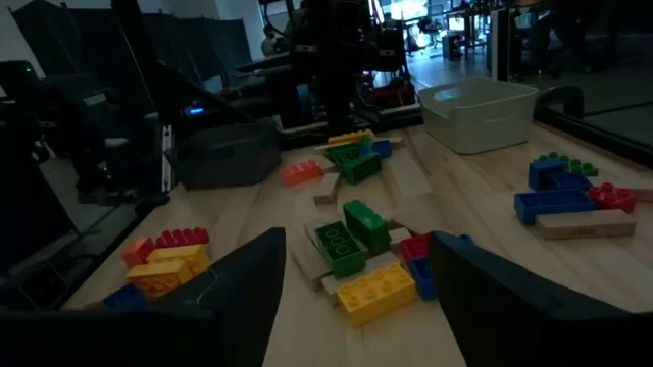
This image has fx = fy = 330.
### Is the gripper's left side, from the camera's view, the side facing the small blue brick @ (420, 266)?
no

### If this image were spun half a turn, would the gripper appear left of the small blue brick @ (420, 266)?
no

